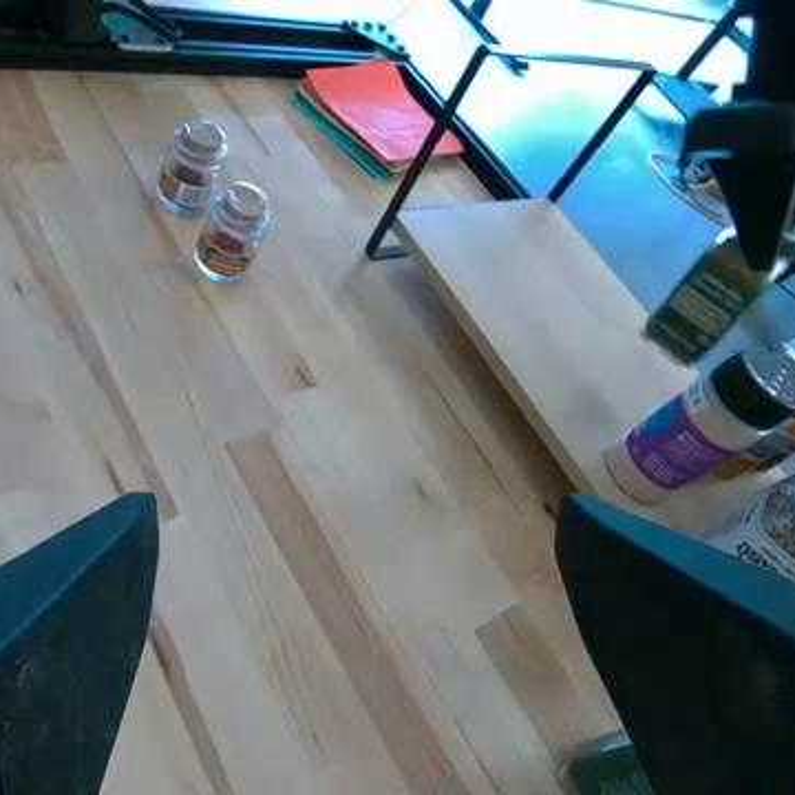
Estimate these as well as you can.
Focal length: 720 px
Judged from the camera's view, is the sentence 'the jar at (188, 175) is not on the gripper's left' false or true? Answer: False
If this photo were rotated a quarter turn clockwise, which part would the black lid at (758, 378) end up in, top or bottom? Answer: Bottom
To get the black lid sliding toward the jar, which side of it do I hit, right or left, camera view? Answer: Right
